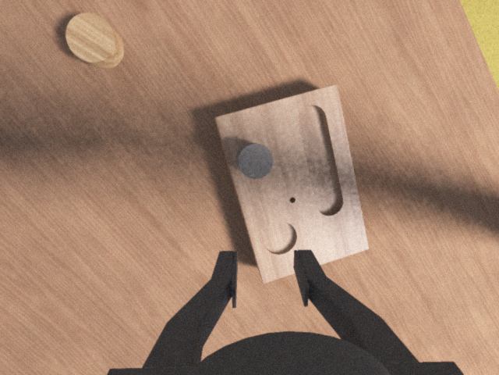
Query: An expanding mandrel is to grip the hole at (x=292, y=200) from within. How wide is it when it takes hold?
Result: 0.6 centimeters
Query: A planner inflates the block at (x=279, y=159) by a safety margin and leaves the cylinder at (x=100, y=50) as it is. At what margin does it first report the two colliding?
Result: 10.4 centimeters
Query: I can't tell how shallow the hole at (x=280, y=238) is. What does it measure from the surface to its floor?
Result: 0.6 centimeters
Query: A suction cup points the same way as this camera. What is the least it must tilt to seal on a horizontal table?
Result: 13 deg
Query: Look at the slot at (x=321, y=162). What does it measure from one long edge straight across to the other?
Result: 2.9 centimeters
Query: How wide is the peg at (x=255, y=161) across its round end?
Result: 3.1 centimeters
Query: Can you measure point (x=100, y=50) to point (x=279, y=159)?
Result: 18.5 centimeters
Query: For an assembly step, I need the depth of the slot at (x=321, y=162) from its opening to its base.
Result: 0.8 centimeters
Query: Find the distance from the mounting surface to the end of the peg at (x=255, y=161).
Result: 2.7 centimeters
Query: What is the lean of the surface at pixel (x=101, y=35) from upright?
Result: 90 deg
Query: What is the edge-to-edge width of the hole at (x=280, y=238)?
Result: 3.6 centimeters
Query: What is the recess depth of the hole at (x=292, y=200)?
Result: 0.9 centimeters
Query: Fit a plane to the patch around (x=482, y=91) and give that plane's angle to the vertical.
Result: 90 deg
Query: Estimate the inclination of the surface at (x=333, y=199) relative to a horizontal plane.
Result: 0 deg
